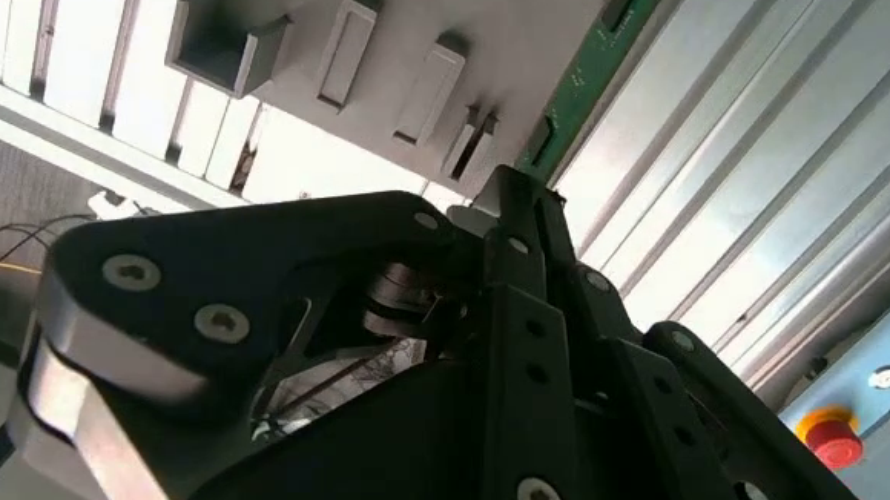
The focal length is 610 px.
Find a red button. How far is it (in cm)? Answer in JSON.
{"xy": [832, 439], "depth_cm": 35.8}
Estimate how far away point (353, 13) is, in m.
0.290
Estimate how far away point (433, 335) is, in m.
0.116
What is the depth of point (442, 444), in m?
0.076
